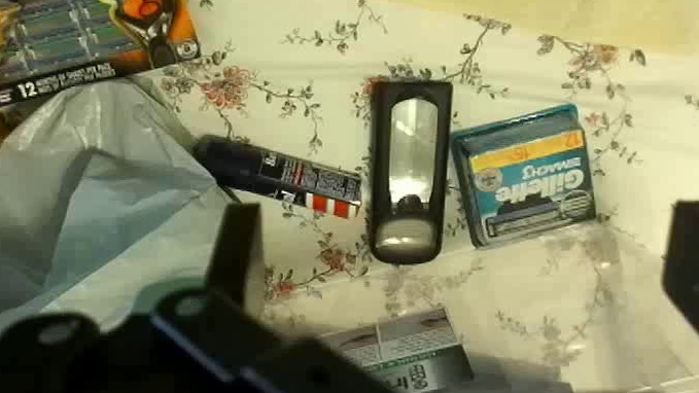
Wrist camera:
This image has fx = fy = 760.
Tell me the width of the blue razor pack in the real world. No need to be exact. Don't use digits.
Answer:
Ten centimetres.
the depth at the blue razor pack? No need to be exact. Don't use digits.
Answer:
Fifty-seven centimetres.
